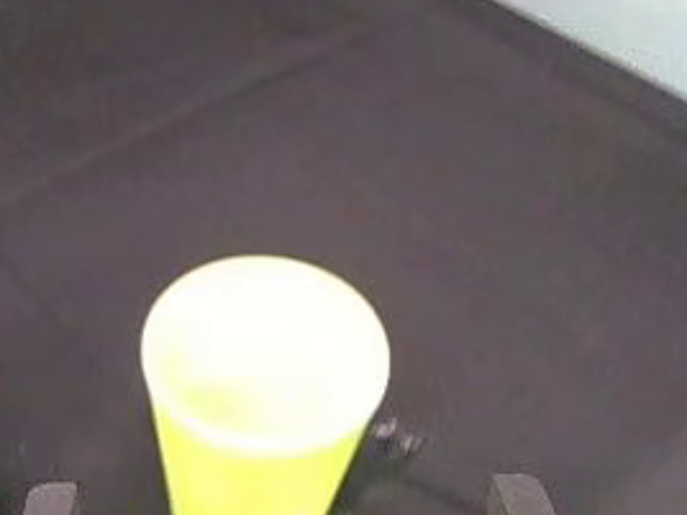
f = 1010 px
[INFO] the point at column 608, row 14 camera depth: 854 millimetres
[INFO] viewer distance to the point at column 529, row 357: 392 millimetres
[INFO] farther of the point at column 419, row 257 and the point at column 93, row 29: the point at column 93, row 29
